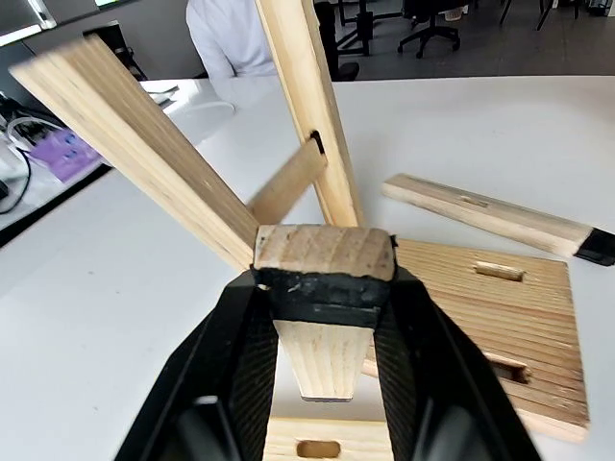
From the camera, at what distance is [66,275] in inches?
15.96

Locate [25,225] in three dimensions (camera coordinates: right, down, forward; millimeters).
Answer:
(-536, -44, 532)

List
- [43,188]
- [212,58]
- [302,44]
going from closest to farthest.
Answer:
1. [302,44]
2. [43,188]
3. [212,58]

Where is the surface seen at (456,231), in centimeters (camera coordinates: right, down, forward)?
(15.4, -1.9, 32.5)

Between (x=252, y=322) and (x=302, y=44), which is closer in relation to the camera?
(x=252, y=322)

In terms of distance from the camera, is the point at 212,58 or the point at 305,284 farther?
the point at 212,58

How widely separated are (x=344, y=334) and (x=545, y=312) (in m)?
0.211

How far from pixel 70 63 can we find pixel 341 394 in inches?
6.39

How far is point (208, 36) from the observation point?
3.432 ft

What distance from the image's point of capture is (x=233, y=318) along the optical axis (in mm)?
65

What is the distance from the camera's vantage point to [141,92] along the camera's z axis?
0.374ft

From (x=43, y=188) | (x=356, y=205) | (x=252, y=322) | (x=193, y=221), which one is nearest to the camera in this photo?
(x=252, y=322)

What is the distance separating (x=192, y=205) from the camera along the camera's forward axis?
5.51 inches

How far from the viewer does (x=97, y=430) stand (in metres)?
0.246

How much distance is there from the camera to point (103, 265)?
403mm

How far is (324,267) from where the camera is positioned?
0.229ft

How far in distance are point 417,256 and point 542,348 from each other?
116 mm

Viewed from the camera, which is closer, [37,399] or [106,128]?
[106,128]

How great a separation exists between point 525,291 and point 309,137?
0.704 ft

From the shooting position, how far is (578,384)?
18.0cm

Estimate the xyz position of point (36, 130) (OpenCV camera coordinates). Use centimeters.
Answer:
(-70.4, -29.8, 72.3)

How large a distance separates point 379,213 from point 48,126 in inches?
34.65
